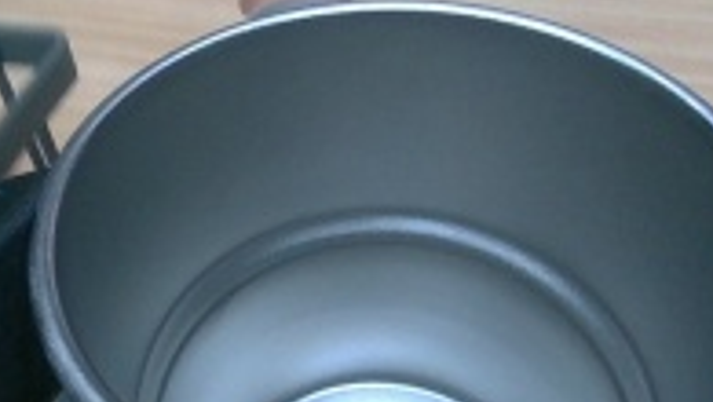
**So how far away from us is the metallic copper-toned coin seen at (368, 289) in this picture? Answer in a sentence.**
I don't see a metallic copper-toned coin.

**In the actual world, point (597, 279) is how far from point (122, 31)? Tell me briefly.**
Somewhere around 0.269 m.

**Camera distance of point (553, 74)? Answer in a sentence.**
I'd say 0.105 m.

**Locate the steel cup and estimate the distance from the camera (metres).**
(418, 327), 0.134 m

